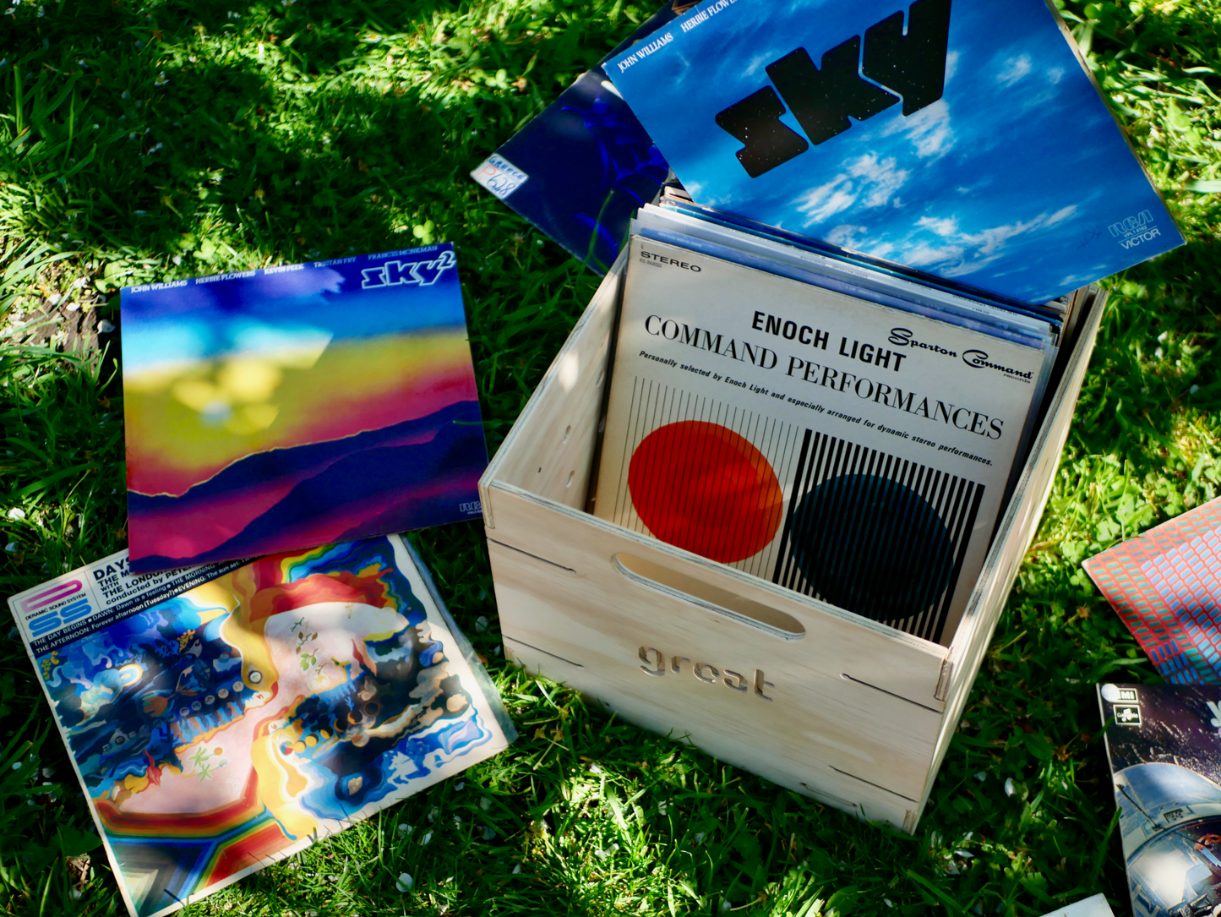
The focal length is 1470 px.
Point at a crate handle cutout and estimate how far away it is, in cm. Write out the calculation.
Position in the image: (711, 597)
Opposite edges: (611, 558), (804, 634)
Size in pixels = √((804 - 611)² + (634 - 558)²) = 207 px
Actual size ≈ 13.8 cm
Depth = focal length · actual size / size in pixels = 1470 · 13.8 / 207 = 98.0 cm
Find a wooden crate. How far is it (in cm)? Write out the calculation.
Position in the image: (734, 619)
Opposite edges: (485, 516), (968, 692)
Size in pixels = √((968 - 485)² + (692 - 516)²) = 514 px
Actual size ≈ 32.0 cm
Depth = focal length · actual size / size in pixels = 1470 · 32.0 / 514 = 91.5 cm
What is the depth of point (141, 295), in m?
1.214
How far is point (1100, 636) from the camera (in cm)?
105.5
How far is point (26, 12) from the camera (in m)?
1.386
